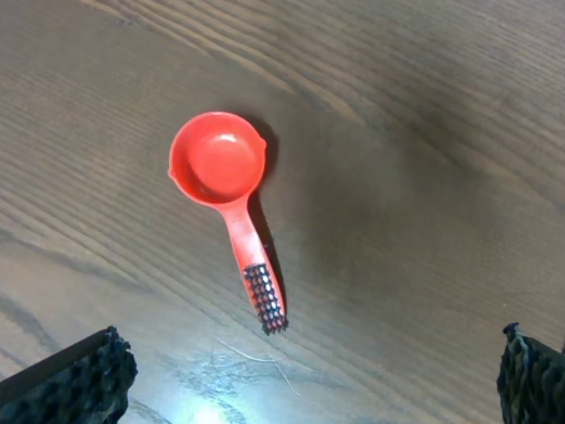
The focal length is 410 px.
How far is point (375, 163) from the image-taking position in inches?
12.07

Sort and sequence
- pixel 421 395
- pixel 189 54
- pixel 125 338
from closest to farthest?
pixel 421 395, pixel 125 338, pixel 189 54

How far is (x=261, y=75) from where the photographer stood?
0.328 m

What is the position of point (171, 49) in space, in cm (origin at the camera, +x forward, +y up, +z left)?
(33.8, 13.1, 8.9)

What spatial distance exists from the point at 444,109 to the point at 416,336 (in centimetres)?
17.6

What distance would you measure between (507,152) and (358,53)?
14.3cm

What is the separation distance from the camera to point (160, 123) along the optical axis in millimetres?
323

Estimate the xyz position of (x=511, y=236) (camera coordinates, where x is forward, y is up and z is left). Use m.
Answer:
(0.288, -0.018, -0.171)

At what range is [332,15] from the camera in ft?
1.110

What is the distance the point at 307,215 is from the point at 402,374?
0.425 ft

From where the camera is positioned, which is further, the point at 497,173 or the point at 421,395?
the point at 497,173

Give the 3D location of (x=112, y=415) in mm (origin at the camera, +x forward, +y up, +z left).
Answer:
(92, -45, 37)

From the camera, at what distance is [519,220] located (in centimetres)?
29.0

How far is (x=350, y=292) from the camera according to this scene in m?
0.286

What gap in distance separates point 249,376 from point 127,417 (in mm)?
84

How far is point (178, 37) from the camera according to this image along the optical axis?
341mm

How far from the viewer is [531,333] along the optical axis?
271 mm

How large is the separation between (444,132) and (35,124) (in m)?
0.315

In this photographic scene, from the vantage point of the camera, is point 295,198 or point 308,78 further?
point 308,78

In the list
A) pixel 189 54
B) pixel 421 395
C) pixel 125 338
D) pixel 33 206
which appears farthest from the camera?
pixel 189 54

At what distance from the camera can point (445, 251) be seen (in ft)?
0.945

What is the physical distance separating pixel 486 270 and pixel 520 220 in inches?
1.88

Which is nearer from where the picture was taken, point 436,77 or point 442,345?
point 442,345
